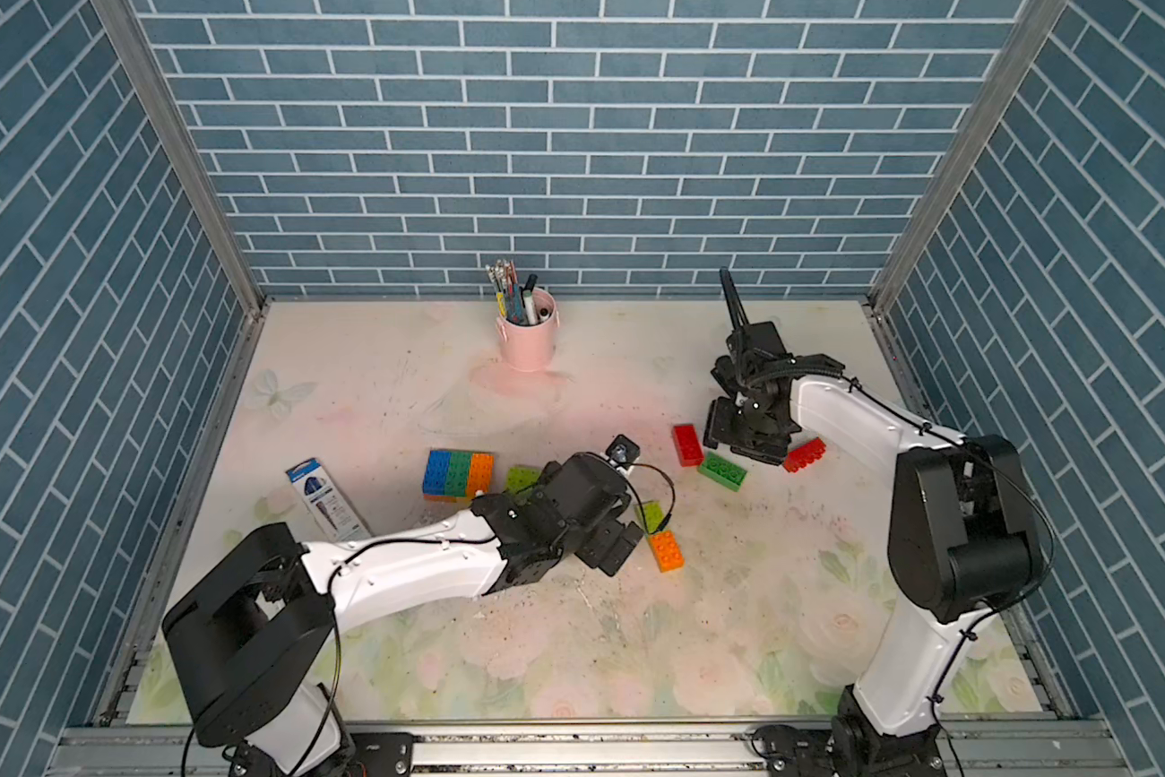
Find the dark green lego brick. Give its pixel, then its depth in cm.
(461, 463), 96.9 cm
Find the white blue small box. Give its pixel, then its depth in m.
(326, 501), 0.953 m
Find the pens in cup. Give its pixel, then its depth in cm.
(513, 301), 103.6 cm
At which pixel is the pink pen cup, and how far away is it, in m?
(530, 348), 1.077 m
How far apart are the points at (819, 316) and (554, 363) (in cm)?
50.9
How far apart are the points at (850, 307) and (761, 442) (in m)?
0.522
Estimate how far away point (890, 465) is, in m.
0.538
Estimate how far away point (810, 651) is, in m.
0.844
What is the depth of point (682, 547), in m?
0.927
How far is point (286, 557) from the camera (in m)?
0.463
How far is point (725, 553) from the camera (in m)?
0.926
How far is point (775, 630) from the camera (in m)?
0.862
